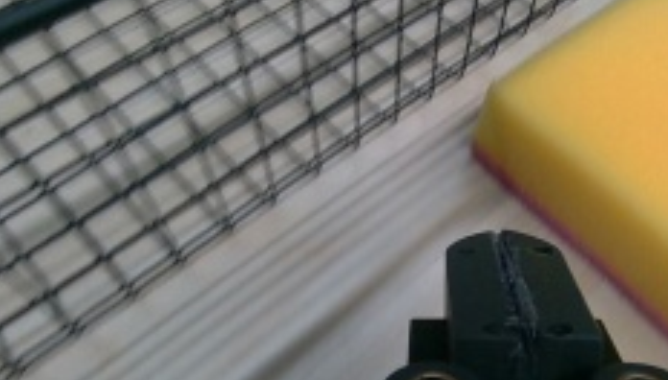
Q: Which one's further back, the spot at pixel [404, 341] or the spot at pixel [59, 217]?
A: spot at pixel [59, 217]
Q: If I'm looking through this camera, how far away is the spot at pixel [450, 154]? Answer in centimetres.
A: 17.1
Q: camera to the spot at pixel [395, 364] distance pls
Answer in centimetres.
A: 14.1
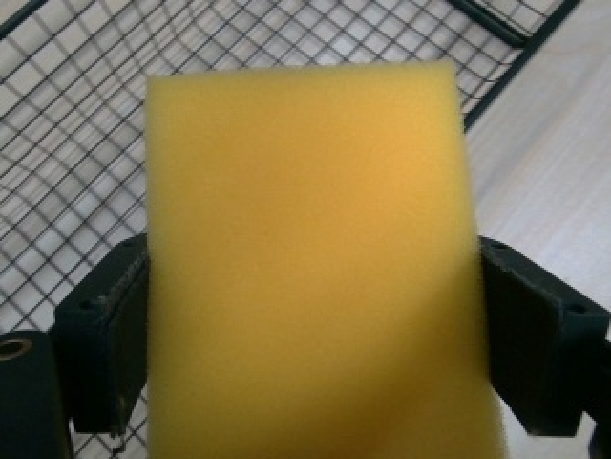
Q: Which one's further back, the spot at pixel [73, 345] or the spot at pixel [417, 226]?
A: spot at pixel [417, 226]
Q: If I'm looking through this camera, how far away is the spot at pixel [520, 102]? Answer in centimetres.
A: 22.8
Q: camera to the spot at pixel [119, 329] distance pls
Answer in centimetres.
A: 6.6
